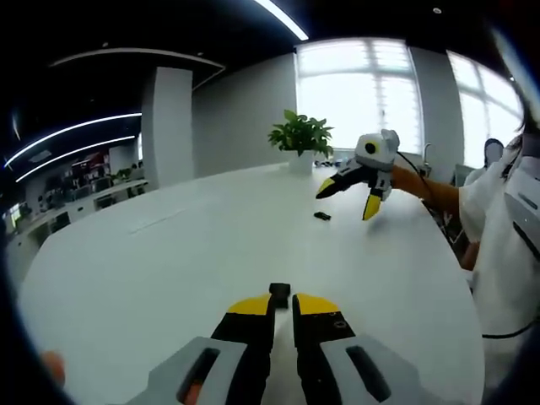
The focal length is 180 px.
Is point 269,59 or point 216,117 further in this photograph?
point 216,117

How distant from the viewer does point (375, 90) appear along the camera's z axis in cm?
164.7

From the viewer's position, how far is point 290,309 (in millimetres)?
140

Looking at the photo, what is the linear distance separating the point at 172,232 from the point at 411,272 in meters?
0.387

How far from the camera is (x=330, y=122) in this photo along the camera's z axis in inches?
83.14

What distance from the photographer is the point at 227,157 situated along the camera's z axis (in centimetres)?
284.5

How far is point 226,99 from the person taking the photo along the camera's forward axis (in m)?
2.499

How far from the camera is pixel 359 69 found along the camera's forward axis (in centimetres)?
161.1

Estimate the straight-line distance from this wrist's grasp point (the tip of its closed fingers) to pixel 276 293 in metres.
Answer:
0.034

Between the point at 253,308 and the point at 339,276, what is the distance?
4.74 inches

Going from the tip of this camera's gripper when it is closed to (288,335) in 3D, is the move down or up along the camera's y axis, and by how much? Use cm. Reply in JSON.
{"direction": "down", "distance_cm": 4.4}

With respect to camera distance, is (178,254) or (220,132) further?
(220,132)

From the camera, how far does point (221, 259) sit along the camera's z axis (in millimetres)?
217

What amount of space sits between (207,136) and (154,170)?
3.974ft

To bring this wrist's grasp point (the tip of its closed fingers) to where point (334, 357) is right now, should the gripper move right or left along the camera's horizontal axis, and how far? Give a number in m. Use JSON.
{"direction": "right", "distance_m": 0.023}

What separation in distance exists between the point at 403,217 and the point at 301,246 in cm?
24.4

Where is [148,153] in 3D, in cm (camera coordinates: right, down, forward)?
(-204.1, -93.4, 214.8)

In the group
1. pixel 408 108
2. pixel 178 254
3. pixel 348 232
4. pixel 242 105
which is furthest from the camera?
pixel 242 105

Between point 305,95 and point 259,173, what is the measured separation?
6.141 ft

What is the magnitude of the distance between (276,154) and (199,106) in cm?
196.9

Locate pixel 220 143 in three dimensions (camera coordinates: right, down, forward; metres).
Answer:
(-0.992, -1.202, 2.817)

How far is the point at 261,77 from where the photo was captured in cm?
213.2

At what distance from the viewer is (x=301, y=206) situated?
407 mm

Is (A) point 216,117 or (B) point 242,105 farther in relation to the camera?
(A) point 216,117

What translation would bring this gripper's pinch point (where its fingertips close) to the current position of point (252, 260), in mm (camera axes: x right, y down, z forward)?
(-29, 9, 91)

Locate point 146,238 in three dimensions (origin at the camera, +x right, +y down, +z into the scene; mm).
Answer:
(-253, 49, 273)

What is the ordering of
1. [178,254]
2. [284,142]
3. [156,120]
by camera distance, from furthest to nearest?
[156,120] > [284,142] > [178,254]
